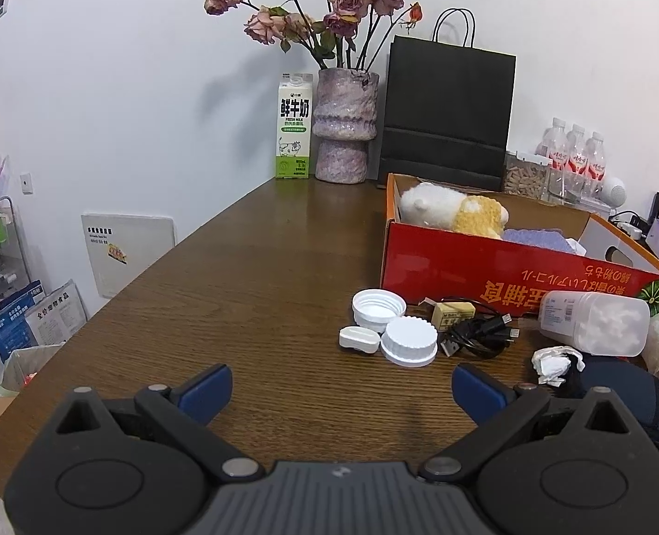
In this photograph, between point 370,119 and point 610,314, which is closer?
point 610,314

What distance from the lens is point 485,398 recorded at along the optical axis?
10.3 centimetres

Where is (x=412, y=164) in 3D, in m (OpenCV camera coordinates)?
(0.165, -0.209, 0.659)

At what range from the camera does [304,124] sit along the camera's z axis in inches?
26.84

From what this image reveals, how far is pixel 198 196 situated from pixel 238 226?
522mm

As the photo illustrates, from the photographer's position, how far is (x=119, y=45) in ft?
2.38

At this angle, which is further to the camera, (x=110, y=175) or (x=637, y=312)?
(x=110, y=175)

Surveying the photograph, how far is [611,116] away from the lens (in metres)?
0.59

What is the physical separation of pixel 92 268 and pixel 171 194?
0.51 m

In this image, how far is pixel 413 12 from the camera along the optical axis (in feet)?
1.48

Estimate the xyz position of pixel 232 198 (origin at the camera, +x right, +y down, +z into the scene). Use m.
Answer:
(-0.256, -0.183, 0.880)

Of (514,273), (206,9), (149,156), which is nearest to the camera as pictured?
(514,273)

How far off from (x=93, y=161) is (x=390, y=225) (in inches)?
42.83

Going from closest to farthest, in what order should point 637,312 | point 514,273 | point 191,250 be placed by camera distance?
point 637,312, point 514,273, point 191,250

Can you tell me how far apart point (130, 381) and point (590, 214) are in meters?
0.60

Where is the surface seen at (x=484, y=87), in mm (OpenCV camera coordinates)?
(300, -360, 566)

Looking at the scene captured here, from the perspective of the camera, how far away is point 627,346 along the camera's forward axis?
0.558ft

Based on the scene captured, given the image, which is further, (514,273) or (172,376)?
(514,273)

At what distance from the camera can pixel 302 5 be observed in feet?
2.10

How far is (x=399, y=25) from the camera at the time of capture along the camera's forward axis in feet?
2.06

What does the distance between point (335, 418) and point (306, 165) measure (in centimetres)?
62.1

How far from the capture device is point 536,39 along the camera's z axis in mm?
571

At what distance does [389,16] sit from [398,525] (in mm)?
852
